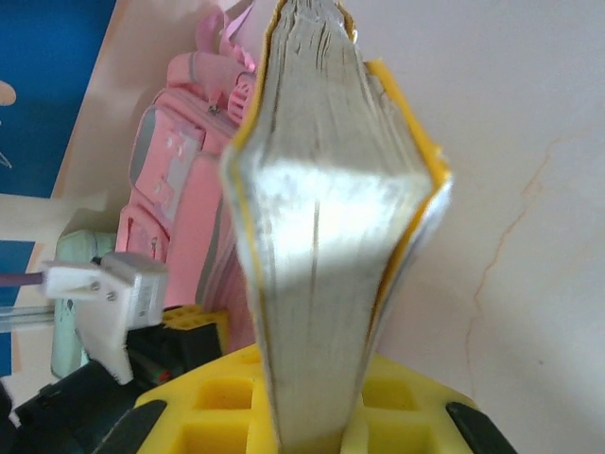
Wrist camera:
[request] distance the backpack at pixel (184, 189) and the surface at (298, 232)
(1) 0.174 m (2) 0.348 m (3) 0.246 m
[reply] (2) 0.348 m
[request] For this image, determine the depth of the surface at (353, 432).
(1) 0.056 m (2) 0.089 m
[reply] (1) 0.056 m
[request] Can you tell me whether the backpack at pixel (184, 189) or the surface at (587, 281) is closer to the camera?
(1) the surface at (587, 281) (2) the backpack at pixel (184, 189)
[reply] (1) the surface at (587, 281)
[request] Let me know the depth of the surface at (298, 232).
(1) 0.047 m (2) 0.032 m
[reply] (1) 0.047 m
